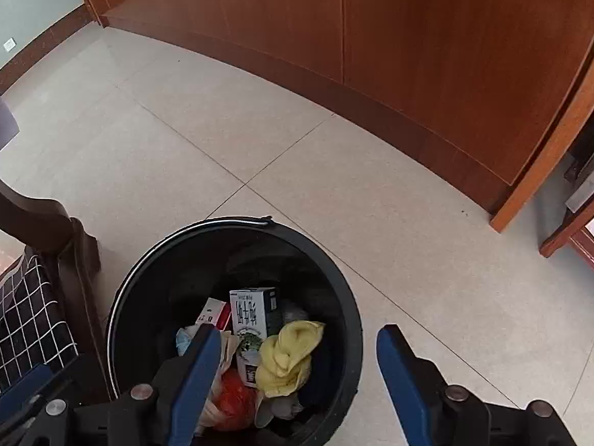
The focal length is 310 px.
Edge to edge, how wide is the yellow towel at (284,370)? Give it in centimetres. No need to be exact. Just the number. 6
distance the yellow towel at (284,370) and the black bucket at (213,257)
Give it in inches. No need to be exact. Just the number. 6
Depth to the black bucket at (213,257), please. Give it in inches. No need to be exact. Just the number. 13
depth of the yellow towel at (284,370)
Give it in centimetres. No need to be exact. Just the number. 31
